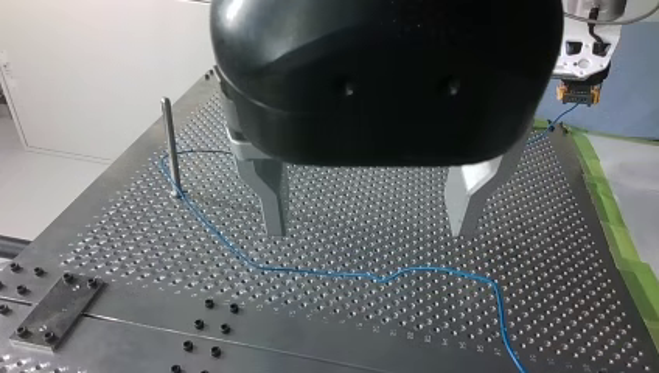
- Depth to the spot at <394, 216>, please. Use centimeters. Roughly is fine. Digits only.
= 72
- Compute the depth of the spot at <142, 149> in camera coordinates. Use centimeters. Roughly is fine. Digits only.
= 81
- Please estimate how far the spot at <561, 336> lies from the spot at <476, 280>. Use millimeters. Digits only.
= 118
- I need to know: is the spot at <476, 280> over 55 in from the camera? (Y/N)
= N
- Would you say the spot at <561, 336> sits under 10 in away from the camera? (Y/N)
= N
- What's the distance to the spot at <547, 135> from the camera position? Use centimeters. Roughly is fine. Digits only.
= 100
